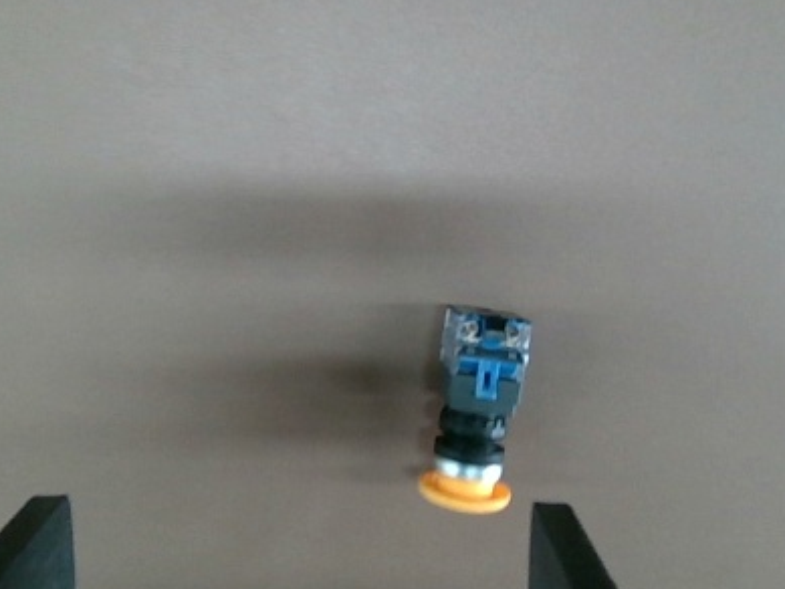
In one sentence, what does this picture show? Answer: A push-button switch with a blue and grey body and an orange-yellow cap lies on a plain greyish-beige surface, with two dark gripper fingertips at the bottom edge.
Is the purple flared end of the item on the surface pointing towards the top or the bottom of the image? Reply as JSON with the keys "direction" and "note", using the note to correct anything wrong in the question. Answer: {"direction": "bottom", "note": "The flared end is orange-yellow, not purple."}
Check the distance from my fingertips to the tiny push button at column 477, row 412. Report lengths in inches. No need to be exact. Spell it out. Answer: Six inches.
